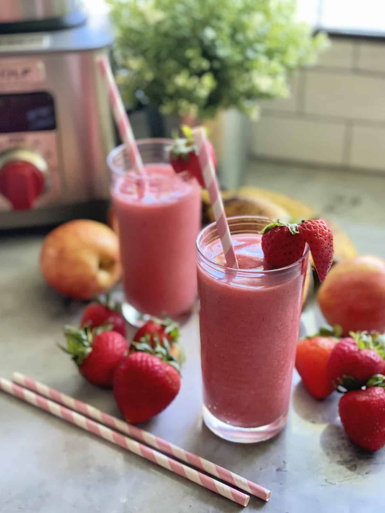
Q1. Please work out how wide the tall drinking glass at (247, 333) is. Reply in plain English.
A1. Somewhere near 59 millimetres.

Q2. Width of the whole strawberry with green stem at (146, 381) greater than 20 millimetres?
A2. Yes

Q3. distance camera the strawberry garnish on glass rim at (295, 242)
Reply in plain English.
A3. Its depth is about 543 millimetres.

